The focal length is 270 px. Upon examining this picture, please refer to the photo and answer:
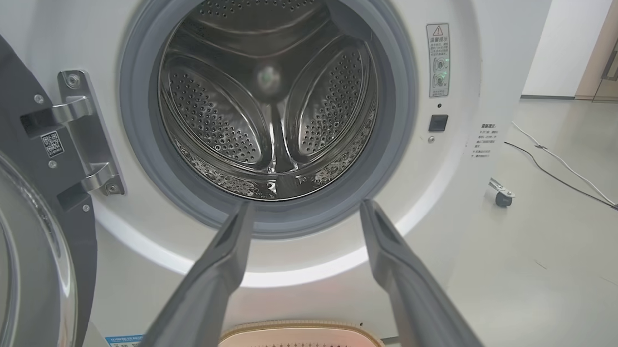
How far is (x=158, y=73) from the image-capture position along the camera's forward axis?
285mm

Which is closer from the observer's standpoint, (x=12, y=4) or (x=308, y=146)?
(x=12, y=4)

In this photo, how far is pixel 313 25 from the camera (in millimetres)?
314

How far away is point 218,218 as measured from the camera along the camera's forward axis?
1.120 ft

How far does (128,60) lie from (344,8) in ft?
0.726

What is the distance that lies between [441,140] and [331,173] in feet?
0.477

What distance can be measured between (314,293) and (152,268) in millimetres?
235

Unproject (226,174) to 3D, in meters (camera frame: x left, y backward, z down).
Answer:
(0.114, -0.375, 0.002)

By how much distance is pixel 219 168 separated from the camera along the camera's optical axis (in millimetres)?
372

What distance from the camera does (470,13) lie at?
10.63 inches

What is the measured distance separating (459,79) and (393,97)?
0.074 m

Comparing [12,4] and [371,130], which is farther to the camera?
[371,130]

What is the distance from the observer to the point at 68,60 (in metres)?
0.235

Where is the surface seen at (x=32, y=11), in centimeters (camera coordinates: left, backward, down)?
(23.1, -20.9, -13.6)

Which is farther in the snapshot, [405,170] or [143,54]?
[405,170]

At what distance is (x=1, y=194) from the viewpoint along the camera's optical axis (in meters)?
0.180

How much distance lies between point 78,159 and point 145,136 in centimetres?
6.4

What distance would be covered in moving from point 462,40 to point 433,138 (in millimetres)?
109

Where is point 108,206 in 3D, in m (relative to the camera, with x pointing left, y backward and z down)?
(0.236, -0.309, 0.038)

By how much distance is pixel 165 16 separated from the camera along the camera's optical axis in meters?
0.242

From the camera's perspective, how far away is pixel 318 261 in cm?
39.9
